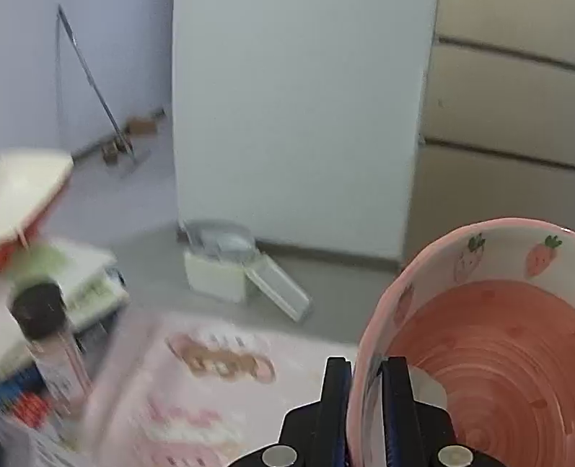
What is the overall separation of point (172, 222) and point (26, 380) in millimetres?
1878

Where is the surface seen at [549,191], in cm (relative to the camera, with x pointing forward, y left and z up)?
(95.4, -63.9, 11.1)

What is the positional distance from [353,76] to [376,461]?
59.59 inches

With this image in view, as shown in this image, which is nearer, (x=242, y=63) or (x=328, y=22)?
(x=328, y=22)

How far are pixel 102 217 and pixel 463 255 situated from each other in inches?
89.76

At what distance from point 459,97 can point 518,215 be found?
13.29 inches

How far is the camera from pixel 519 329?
140mm

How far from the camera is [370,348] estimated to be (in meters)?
0.102

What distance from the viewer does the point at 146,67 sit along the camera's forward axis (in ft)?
10.818

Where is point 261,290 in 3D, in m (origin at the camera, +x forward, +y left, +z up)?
(1.630, 0.098, -0.208)

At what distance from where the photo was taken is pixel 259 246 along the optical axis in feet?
6.258

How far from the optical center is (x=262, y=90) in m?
1.577

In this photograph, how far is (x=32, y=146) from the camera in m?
2.371

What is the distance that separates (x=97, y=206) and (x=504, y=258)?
2424 millimetres

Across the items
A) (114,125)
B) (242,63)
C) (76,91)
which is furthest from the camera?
(114,125)

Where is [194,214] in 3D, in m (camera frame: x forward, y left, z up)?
(1.916, 0.409, 0.083)

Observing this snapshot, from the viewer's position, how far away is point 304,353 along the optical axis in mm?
372

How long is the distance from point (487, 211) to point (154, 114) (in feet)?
10.476

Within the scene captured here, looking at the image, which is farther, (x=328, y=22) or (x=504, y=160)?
(x=328, y=22)

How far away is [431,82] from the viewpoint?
930 mm

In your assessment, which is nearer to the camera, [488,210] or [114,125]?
[488,210]

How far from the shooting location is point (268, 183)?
1755 mm

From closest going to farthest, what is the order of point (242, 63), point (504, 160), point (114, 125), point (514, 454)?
1. point (514, 454)
2. point (504, 160)
3. point (242, 63)
4. point (114, 125)
